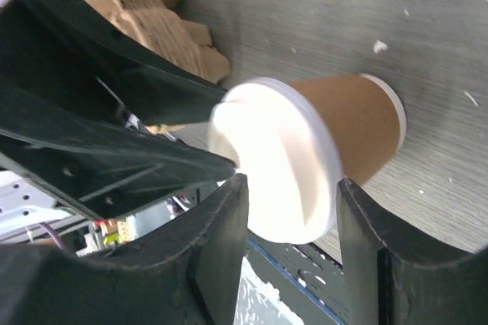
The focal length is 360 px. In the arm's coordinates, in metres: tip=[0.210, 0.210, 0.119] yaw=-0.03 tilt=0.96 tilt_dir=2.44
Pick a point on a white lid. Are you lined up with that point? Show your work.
White lid: pixel (270, 134)
Where the gripper would land if lowered straight down: (320, 171)
Error right in the picture ≈ -0.021 m
Error up in the picture ≈ 0.014 m
Picture right, in the arm's axes = (cos(yaw), sin(yaw)) = (cos(-0.03), sin(-0.03)) = (1.000, -0.030)
Picture up, in the arm's axes = (-sin(yaw), cos(yaw)) = (0.030, 1.000)
Move = error right · picture right + error up · picture up = -0.021 · (1.000, -0.030) + 0.014 · (0.030, 1.000) = (-0.021, 0.015) m
Target = tip + move = (0.210, 0.210) + (-0.021, 0.015) = (0.189, 0.225) m
Distance to move = √((-0.021)² + 0.015²) = 0.026 m
Lined up (within 0.02 m)? 0.026 ≥ 0.02, so no
